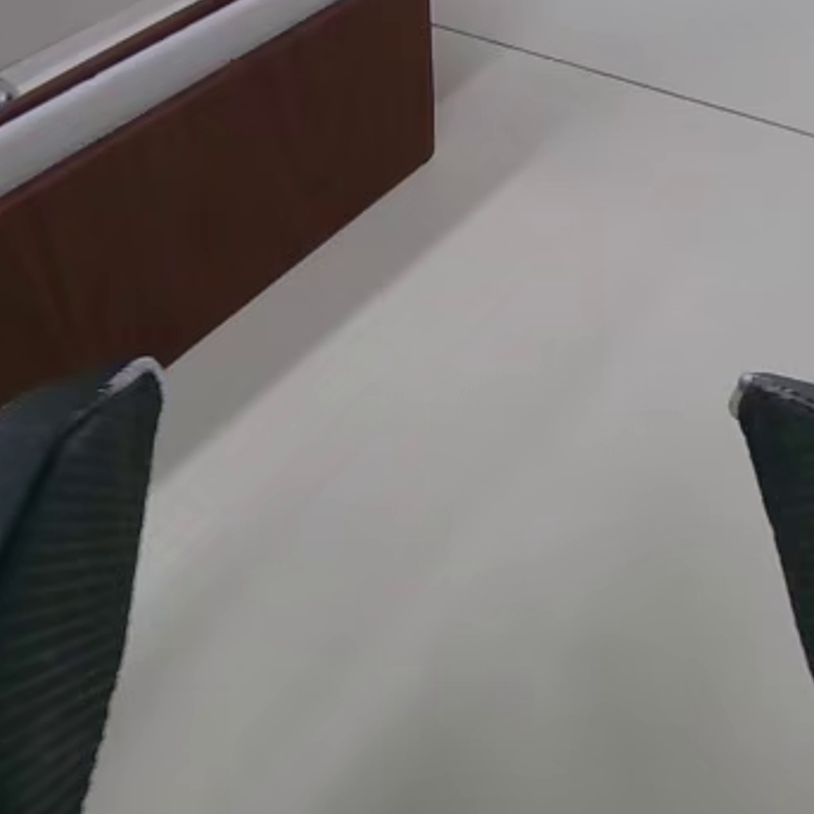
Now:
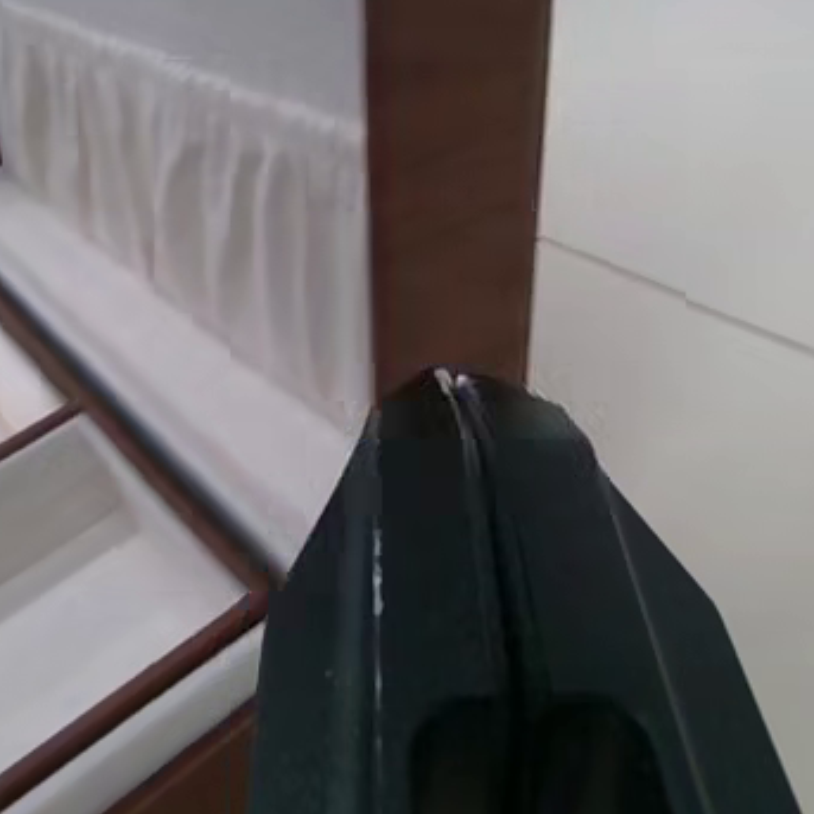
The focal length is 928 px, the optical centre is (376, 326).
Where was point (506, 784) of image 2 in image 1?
on the gripper
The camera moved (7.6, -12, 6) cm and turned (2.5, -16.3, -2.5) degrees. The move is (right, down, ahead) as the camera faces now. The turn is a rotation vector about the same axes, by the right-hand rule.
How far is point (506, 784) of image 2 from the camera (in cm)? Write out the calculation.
In image 1: it moves with the camera, so can't triangulate
Estimated depth ≈ 6.0 cm
